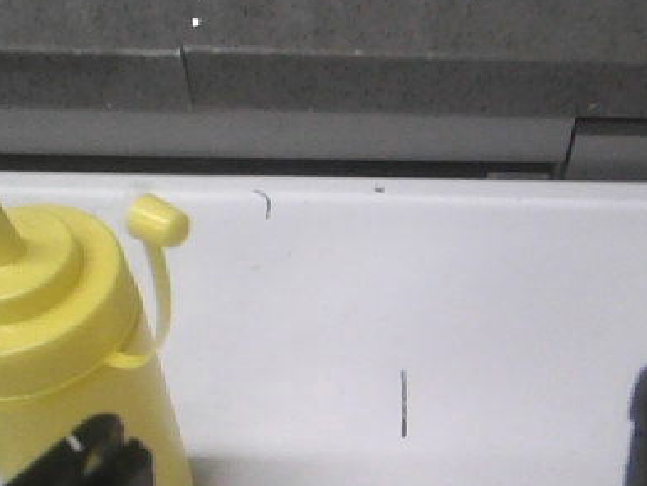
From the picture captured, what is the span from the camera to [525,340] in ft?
1.378

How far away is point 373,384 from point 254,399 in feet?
0.191

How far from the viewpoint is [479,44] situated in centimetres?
45.0

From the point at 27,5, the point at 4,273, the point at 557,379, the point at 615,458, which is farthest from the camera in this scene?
the point at 27,5

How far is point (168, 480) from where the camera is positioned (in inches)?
12.17

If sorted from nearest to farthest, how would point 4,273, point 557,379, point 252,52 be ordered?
1. point 4,273
2. point 557,379
3. point 252,52

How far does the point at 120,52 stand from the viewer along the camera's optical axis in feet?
1.483

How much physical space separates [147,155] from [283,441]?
0.218 meters

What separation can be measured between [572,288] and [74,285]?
0.291 meters

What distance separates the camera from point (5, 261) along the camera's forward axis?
0.230 metres

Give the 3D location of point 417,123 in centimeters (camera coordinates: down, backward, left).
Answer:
(-7.1, -48.8, -5.6)

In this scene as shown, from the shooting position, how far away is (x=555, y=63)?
0.439 metres

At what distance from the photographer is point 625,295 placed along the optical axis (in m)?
0.439

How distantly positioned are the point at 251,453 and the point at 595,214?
0.808 ft

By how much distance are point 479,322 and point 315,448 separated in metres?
0.111

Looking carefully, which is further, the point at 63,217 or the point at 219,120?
the point at 219,120

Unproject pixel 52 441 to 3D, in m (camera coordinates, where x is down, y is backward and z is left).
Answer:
(0.059, -0.251, 0.080)

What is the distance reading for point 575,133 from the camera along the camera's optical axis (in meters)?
0.491

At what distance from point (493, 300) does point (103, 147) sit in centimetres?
25.4

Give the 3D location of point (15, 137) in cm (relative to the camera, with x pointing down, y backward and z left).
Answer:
(-6.4, -51.2, 18.5)

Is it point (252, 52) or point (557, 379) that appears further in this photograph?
point (252, 52)

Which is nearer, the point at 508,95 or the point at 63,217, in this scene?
the point at 63,217

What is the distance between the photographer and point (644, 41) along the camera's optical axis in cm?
44.8
